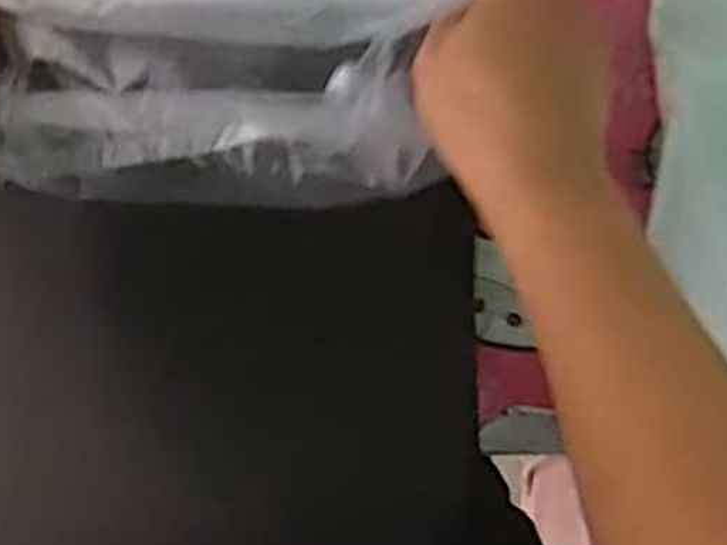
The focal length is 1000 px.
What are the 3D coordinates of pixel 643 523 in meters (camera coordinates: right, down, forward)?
(0.100, 0.091, 0.351)

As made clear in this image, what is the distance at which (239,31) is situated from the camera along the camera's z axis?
0.44 metres

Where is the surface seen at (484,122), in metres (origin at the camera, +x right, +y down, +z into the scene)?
(0.046, -0.055, 0.397)

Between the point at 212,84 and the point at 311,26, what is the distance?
0.05 m

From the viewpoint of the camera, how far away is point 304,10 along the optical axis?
0.43 meters

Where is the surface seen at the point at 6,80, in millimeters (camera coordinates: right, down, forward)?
(-164, -86, 468)

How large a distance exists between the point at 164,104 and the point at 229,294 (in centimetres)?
19.3

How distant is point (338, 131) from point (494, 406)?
0.19 metres

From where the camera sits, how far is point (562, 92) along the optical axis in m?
0.39

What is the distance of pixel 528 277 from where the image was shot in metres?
0.38

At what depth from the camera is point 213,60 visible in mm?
442

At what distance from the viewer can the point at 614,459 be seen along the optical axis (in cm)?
36.0

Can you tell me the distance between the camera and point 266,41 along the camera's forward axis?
1.441ft

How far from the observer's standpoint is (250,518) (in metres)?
0.58

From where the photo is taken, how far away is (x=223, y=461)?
59.7cm

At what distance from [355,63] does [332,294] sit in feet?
0.65
